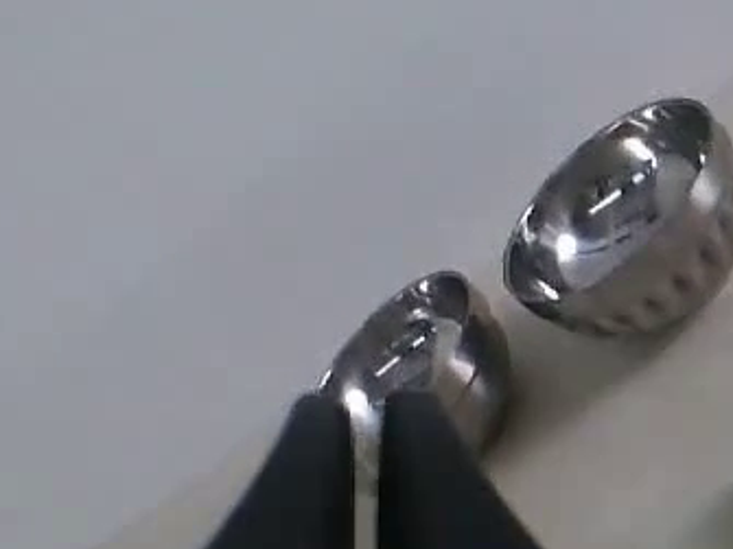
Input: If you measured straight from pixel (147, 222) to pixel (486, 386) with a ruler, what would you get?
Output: Roughly 12.3 in.
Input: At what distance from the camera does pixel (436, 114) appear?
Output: Roughly 28.0 in.
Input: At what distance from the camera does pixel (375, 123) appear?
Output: Roughly 28.3 in.
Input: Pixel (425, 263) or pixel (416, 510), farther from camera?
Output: Pixel (425, 263).
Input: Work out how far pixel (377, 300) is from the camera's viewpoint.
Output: Roughly 31.5 in.
